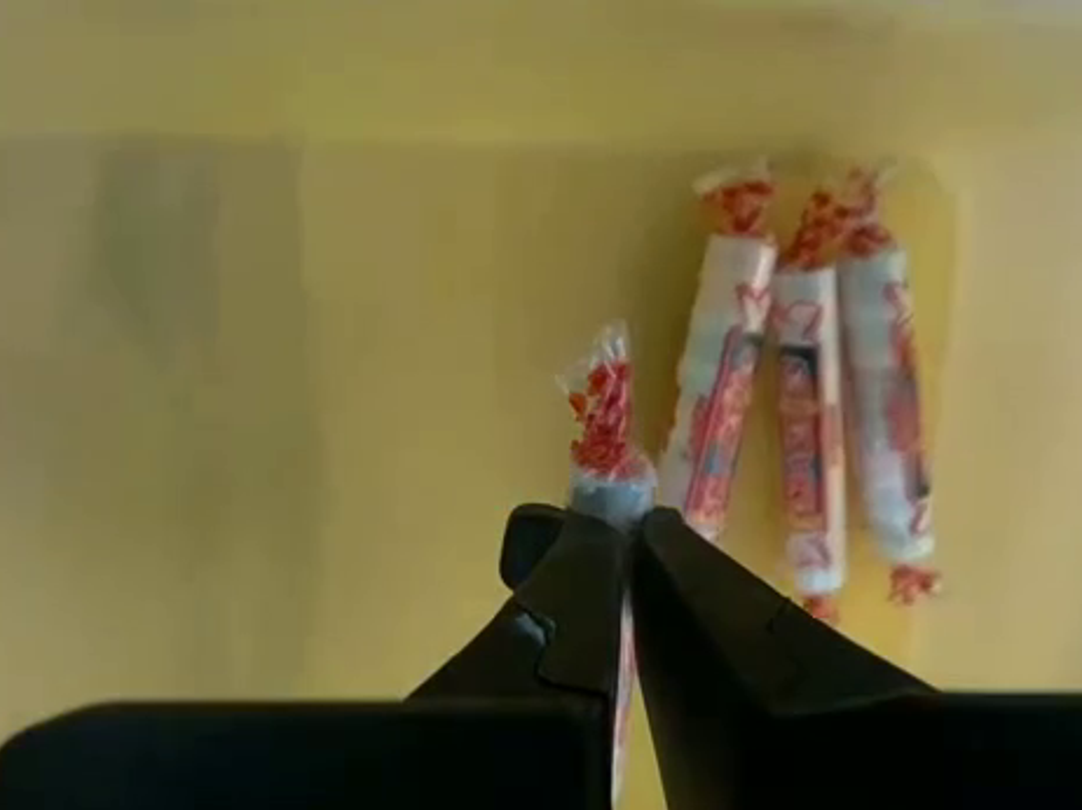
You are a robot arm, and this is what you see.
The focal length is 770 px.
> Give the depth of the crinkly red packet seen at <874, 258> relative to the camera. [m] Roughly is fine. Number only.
0.14
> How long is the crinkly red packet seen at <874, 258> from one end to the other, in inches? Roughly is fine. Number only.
3
